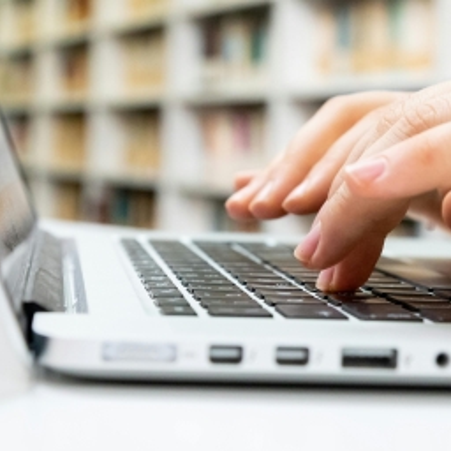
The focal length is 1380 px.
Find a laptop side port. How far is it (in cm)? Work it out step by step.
Pixel: (369, 358)
Opposite edges: (342, 356), (397, 360)
Size in the image = sqrt((397 - 342)^2 + (360 - 356)^2) = 55 px
Physical size: about 1.2 cm
Distance = focal length * physical size / size in the image = 1380 * 1.2 / 55 = 30.1 cm
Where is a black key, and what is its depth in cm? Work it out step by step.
Pixel: (379, 312)
Opposite edges: (342, 307), (420, 319)
Size in the image = sqrt((420 - 342)^2 + (319 - 307)^2) = 79 px
Physical size: about 2.0 cm
Distance = focal length * physical size / size in the image = 1380 * 2.0 / 79 = 34.9 cm
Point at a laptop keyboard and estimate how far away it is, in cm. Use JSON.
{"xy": [298, 291], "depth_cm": 38.2}
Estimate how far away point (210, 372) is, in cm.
30.5
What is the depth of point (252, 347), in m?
0.303
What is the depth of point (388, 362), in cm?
30.8
